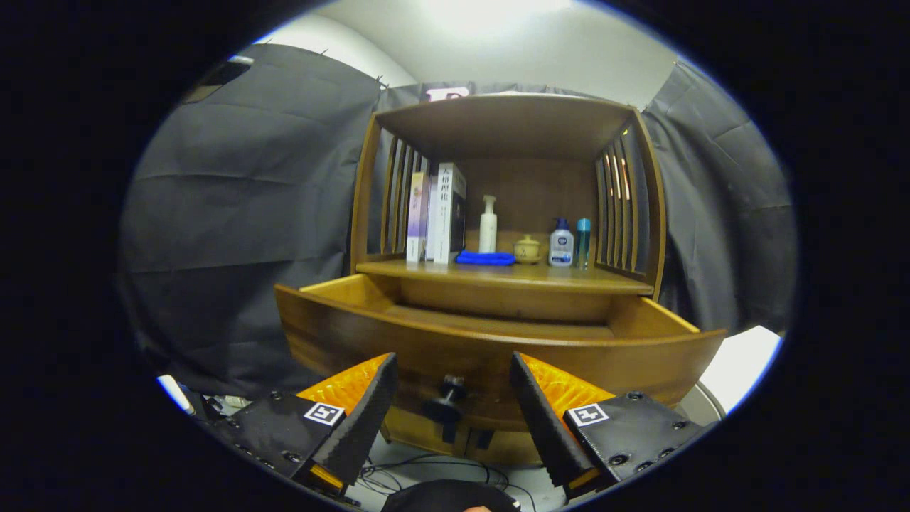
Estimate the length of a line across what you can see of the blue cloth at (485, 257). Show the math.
True span ≈ 13.5 cm
Endpoints: (457, 256), (515, 259)
Apparent span = √((515 - 457)² + (259 - 256)²) = 58 px
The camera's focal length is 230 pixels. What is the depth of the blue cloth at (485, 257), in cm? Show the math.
Distance from the camera = focal length × true span / apparent span = 230 × 13.5 / 58 = 53.5 cm
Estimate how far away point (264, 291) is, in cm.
65.4
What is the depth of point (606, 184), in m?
0.496
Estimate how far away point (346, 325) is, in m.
0.190
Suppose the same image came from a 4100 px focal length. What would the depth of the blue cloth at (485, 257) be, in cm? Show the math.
Distance from the camera = focal length × true span / apparent span = 4100 × 13.5 / 58 = 954.3 cm
